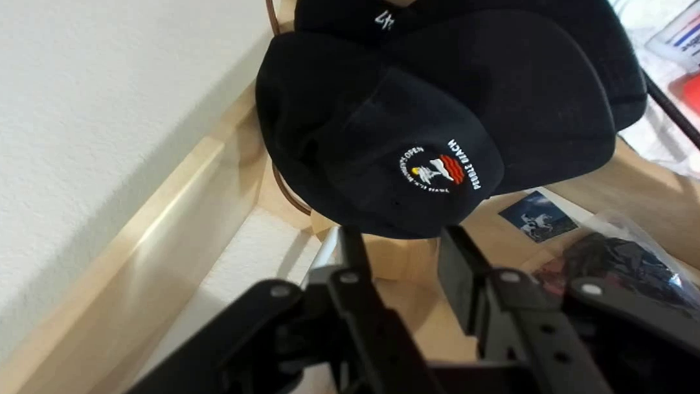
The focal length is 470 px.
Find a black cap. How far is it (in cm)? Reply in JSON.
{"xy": [393, 150], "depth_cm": 34.1}
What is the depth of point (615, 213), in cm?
40.2
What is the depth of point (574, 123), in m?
0.309
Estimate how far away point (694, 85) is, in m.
0.298
